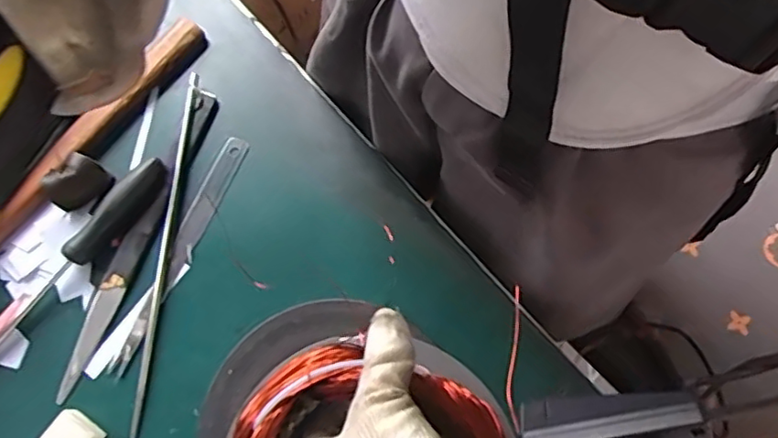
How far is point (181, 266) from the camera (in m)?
0.499
